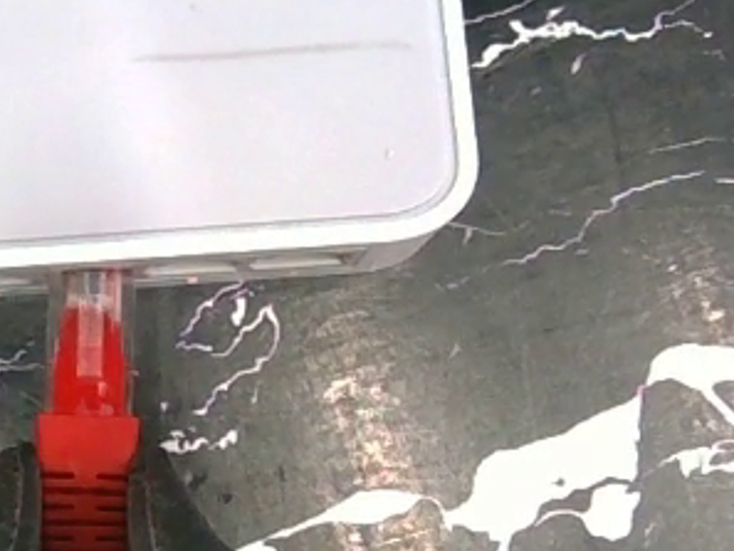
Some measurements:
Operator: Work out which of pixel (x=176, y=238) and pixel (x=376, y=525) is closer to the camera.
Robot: Pixel (x=176, y=238).
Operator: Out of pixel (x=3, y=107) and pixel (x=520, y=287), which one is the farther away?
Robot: Pixel (x=520, y=287).
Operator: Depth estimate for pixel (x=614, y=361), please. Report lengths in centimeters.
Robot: Approximately 16.4 centimeters.
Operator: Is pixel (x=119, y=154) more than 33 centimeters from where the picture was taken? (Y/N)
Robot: N.
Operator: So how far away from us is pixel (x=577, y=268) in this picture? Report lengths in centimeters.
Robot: Approximately 16.6 centimeters.
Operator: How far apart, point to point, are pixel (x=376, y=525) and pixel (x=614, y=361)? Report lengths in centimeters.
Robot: Approximately 4.1 centimeters.
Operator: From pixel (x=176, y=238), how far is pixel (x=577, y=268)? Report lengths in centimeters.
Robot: Approximately 6.2 centimeters.
